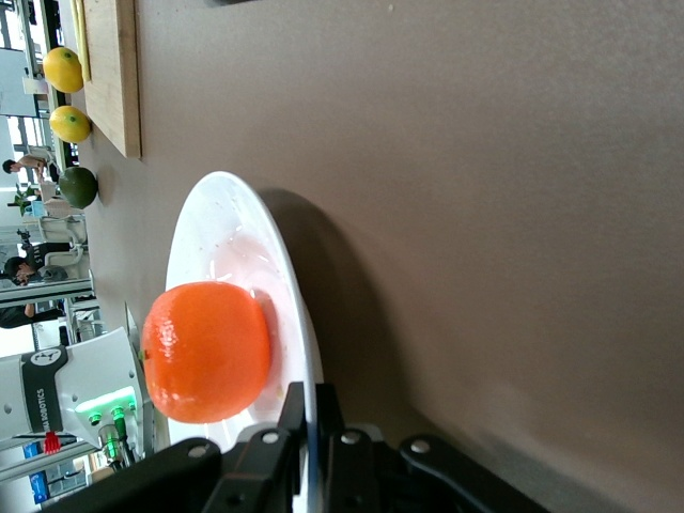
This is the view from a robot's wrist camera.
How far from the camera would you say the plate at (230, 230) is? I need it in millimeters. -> 231 millimeters.
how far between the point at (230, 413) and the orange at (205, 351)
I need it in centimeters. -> 3.5 centimeters.
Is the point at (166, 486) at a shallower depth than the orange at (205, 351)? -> Yes.
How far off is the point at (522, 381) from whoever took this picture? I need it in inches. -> 4.4 inches.
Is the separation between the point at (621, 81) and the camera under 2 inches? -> No.
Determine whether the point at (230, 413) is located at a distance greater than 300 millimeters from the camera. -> No.
